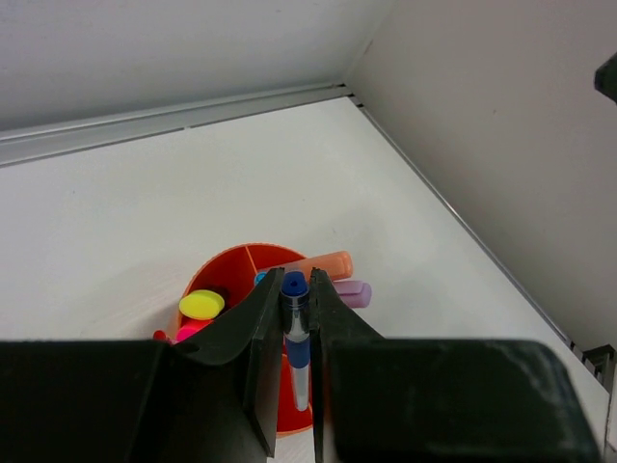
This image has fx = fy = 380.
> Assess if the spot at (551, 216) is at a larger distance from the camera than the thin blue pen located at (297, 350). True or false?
True.
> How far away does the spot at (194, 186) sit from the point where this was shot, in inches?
17.5
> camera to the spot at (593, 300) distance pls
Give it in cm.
68.6
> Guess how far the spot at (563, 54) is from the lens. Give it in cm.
58.3
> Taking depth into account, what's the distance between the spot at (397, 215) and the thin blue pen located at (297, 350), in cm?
48.3
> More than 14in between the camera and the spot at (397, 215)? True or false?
True.
